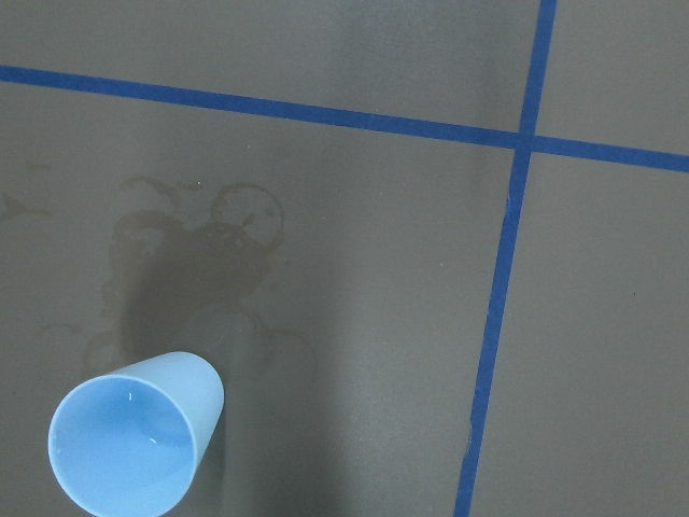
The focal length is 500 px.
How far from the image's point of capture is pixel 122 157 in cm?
31.8

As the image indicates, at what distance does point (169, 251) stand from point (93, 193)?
6.2 cm

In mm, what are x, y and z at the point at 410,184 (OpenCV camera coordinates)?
(41, -45, 312)

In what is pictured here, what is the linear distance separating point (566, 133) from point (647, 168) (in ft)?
0.178

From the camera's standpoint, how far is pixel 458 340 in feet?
1.048

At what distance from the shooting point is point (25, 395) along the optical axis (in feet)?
1.100

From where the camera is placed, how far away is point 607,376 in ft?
1.041

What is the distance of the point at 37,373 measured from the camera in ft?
1.093

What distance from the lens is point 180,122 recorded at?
1.032ft

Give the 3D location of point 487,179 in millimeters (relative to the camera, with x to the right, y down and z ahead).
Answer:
(89, -48, 310)

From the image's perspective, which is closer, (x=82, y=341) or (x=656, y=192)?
(x=656, y=192)

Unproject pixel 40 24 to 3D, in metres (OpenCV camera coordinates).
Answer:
(-0.193, -0.147, 0.313)

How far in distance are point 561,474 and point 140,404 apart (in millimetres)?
277

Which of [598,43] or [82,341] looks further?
[82,341]

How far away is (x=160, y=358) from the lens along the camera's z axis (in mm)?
302

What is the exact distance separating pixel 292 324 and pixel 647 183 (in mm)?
239

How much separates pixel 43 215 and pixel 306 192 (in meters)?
0.173

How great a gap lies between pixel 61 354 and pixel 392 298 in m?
0.223

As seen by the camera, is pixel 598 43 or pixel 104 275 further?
pixel 104 275

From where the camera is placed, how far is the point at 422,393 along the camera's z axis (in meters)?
0.324

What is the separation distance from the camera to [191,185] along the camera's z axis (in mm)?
318
